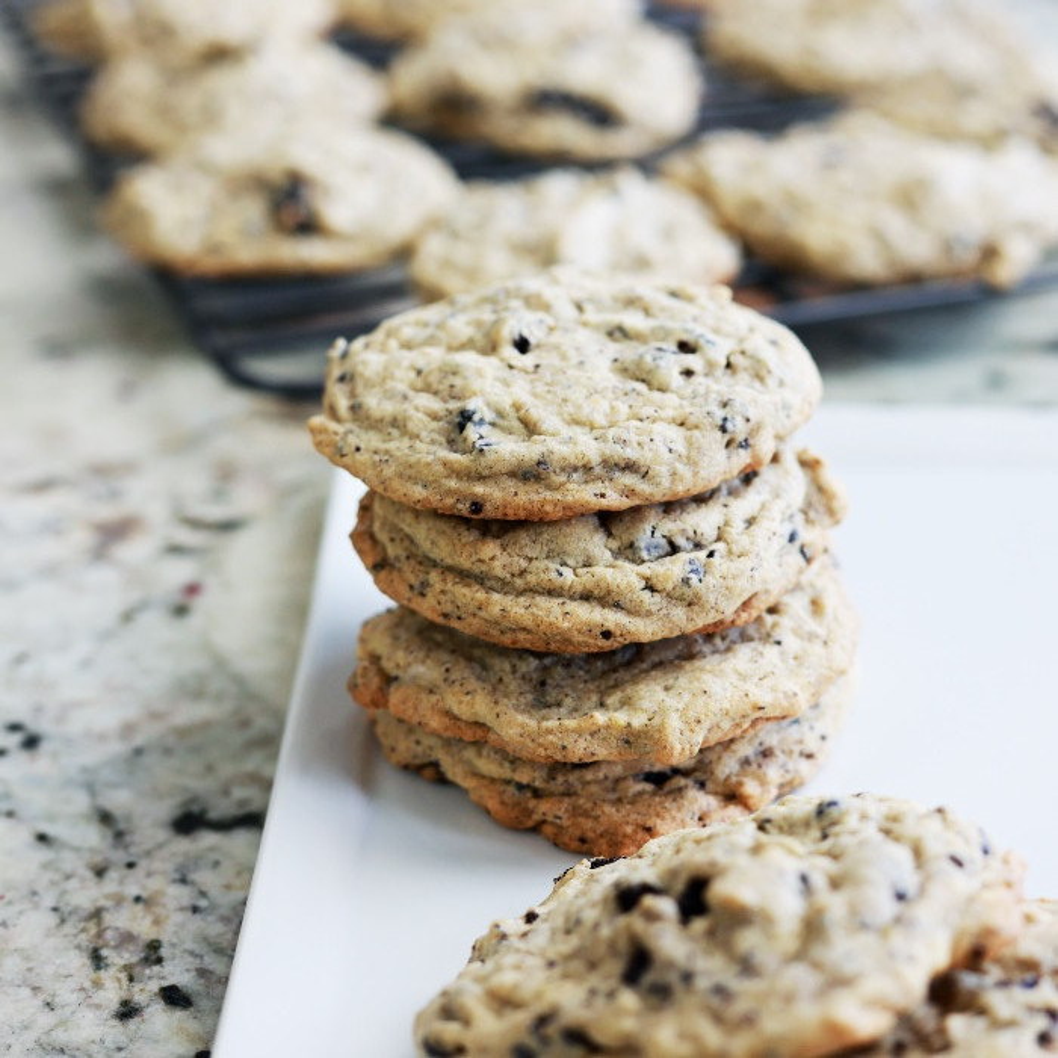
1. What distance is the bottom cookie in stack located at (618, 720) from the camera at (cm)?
Maybe 30.1 centimetres.
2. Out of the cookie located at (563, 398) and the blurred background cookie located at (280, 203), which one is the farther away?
The blurred background cookie lies farther out.
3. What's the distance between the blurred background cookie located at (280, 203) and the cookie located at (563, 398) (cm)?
17.6 centimetres
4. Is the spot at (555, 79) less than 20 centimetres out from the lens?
no
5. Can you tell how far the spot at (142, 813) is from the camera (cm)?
Around 33.1 centimetres.
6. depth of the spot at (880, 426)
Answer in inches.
About 15.5 inches from the camera.
